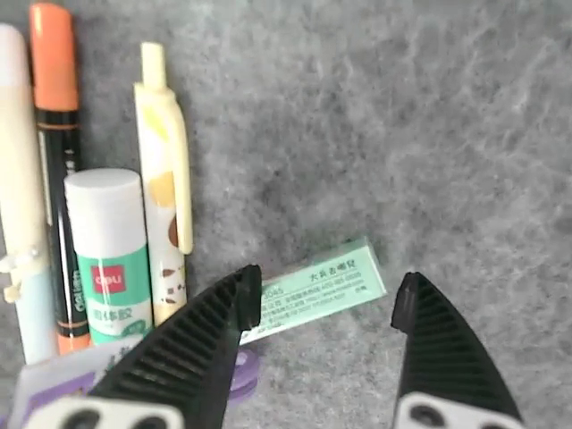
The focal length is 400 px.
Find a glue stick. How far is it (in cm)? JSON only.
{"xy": [107, 260], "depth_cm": 11.4}
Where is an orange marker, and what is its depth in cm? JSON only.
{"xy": [54, 88], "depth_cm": 10.8}
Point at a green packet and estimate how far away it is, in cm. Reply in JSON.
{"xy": [331, 276], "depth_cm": 12.9}
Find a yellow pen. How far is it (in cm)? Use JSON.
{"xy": [164, 179], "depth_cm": 11.4}
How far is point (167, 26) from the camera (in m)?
0.110
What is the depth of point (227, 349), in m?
0.100
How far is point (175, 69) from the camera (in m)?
0.113
